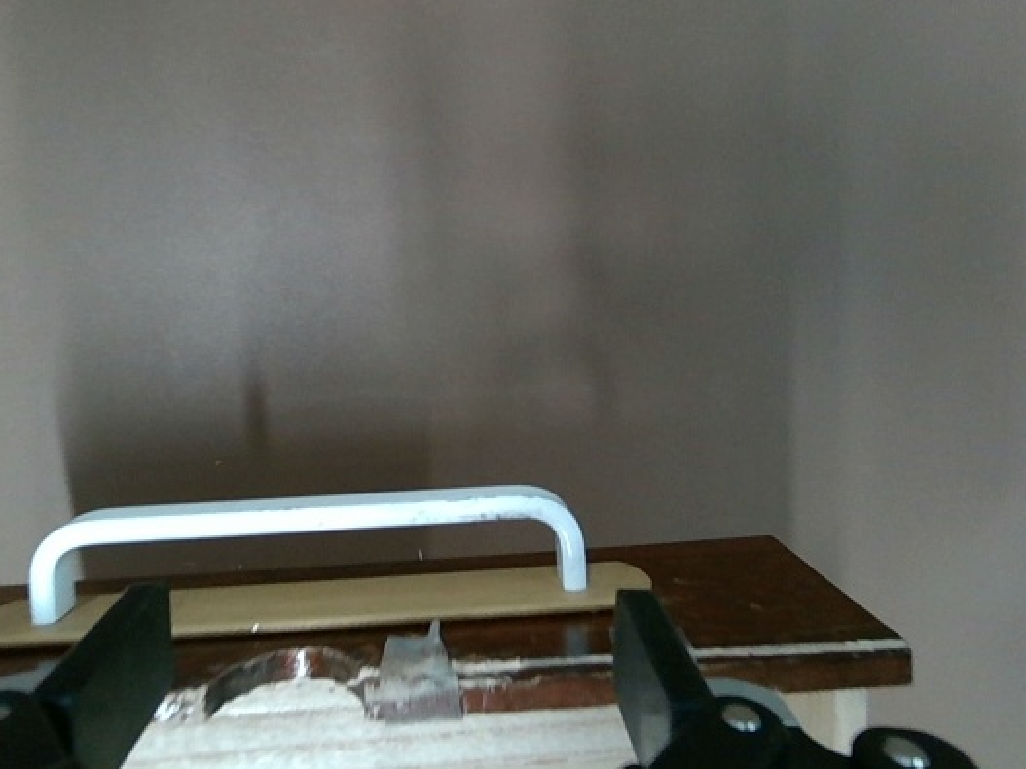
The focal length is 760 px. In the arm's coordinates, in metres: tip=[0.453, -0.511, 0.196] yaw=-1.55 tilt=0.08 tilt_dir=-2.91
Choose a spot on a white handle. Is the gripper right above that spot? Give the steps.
White handle: at (481, 503)
Where the gripper would land: (404, 488)
Error right in the picture ≈ 0.024 m
Error up in the picture ≈ -0.003 m
Picture right, in the arm's axes = (cos(yaw), sin(yaw)) = (cos(-1.55), sin(-1.55)) = (0.021, -1.000)
Picture up, in the arm's axes = (-sin(yaw), cos(yaw)) = (1.000, 0.021)
Move = error right × picture right + error up × picture up = 0.024 × (0.021, -1.000) + (-0.003) × (1.000, 0.021) = (-0.002, -0.024) m
New position = tip + move = (0.453, -0.511) + (-0.002, -0.024) = (0.451, -0.535) m
Length of the move = √((-0.002)² + (-0.024)²) = 0.024 m
Lined up (within 0.02 m)? 0.024 ≥ 0.02, so no
